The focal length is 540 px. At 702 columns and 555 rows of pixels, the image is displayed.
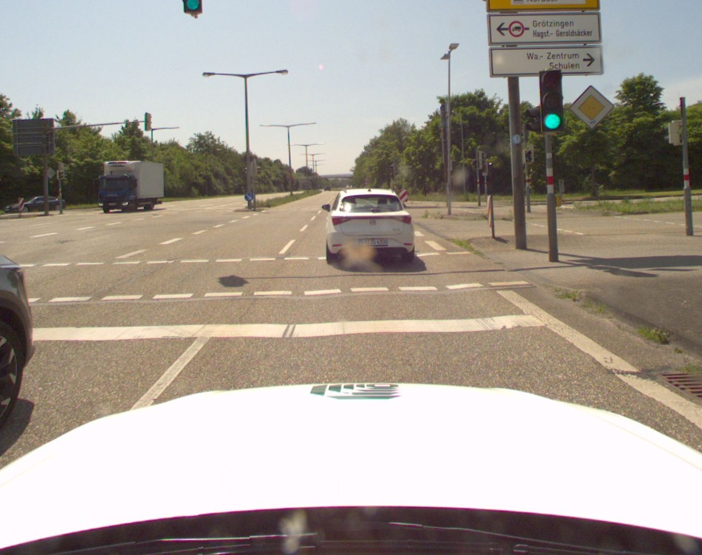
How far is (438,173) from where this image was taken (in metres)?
58.4

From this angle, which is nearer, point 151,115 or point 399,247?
point 399,247

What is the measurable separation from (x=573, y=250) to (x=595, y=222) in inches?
320

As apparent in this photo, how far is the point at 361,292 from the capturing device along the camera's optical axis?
7.81 meters

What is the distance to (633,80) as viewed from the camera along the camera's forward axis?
48789 mm

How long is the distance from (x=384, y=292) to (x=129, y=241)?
1055 centimetres

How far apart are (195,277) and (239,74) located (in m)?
28.2

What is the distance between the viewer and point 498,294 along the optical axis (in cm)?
728

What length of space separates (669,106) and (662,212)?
33817 millimetres

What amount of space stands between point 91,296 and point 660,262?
9172mm

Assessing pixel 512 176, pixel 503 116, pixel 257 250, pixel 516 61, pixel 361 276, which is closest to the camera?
pixel 361 276

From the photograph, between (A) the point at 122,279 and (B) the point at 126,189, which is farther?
(B) the point at 126,189

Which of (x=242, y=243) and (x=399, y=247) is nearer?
(x=399, y=247)

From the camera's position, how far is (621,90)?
49.6m

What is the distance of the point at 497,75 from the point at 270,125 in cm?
5491

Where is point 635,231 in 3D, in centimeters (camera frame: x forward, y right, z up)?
(1512, 789, 128)

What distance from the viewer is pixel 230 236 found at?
16.7 metres

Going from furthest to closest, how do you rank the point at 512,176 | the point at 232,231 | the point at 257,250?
the point at 512,176 > the point at 232,231 > the point at 257,250

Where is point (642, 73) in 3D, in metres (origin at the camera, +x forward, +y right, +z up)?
(48.64, 27.49, 18.88)

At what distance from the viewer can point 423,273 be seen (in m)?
9.27

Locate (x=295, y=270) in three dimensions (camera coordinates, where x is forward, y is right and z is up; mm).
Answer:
(9771, -1019, 145)

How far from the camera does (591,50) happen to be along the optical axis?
1134 cm

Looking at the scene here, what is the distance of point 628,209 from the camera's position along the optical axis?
876 inches
